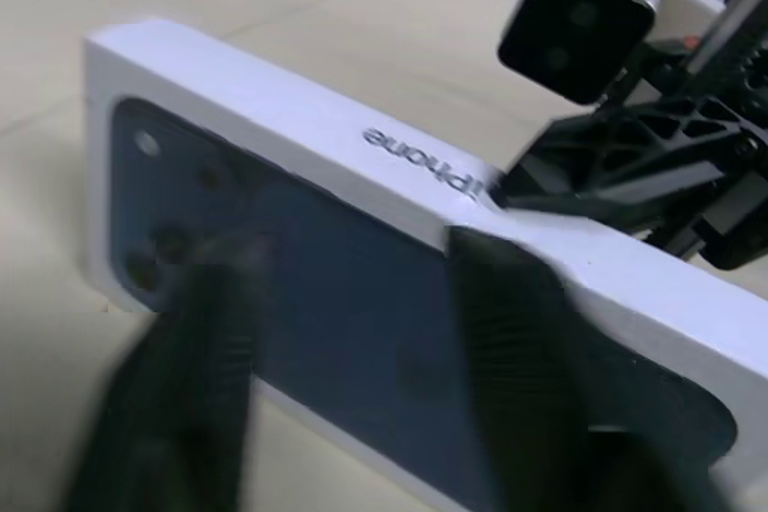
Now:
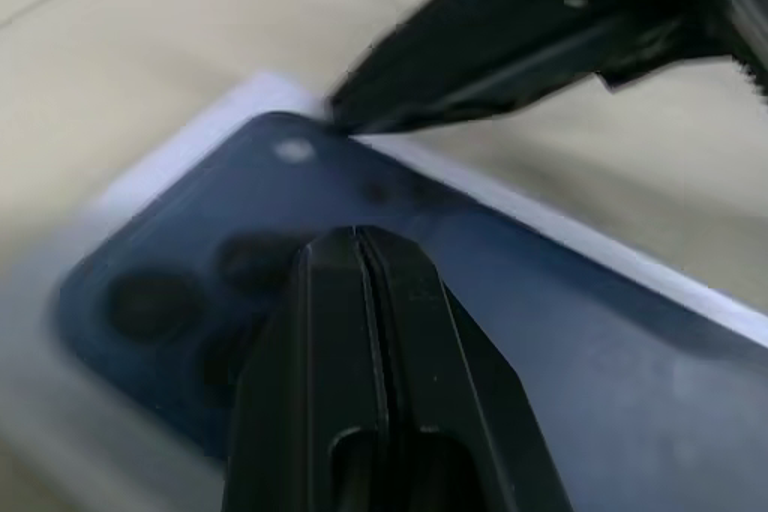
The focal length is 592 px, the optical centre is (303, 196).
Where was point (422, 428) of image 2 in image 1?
on the gripper
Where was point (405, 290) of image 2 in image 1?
on the gripper
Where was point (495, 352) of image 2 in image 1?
on the gripper
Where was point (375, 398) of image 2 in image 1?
on the gripper
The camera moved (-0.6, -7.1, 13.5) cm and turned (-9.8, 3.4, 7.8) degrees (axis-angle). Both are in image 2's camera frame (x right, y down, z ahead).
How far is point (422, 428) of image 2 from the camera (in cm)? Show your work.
Same point in image 1: it moves with the camera, so can't triangulate
Depth ≈ 5.6 cm
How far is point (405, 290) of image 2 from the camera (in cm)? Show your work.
Same point in image 1: it moves with the camera, so can't triangulate
Depth ≈ 7.2 cm
